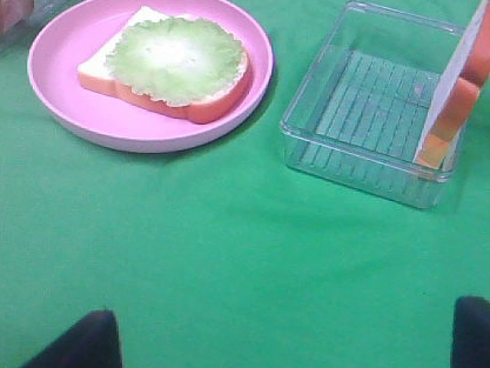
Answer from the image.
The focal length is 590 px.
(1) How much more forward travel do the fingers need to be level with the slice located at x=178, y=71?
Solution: Approximately 0.398 m.
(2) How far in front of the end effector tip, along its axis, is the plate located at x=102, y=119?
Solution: Approximately 0.381 m.
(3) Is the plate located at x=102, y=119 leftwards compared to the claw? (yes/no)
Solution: Yes.
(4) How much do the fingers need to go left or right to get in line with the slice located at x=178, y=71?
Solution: 0.076 m to the left.
